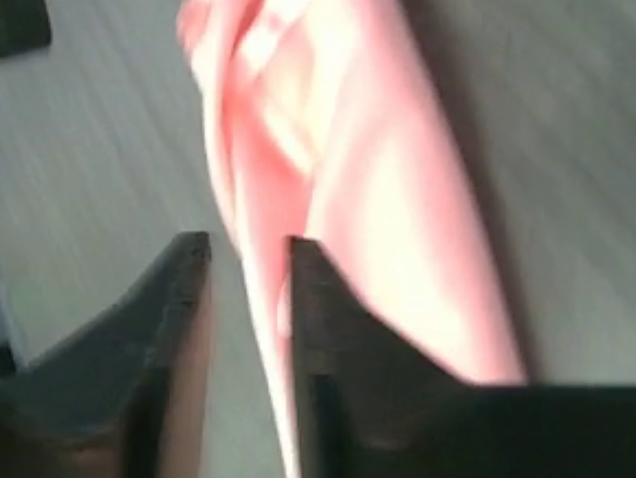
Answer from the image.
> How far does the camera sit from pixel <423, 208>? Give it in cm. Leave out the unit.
21.2
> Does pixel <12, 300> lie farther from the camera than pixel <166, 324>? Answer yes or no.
yes
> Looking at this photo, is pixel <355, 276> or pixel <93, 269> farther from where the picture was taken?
pixel <93, 269>
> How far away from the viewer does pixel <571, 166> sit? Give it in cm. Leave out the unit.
19.8
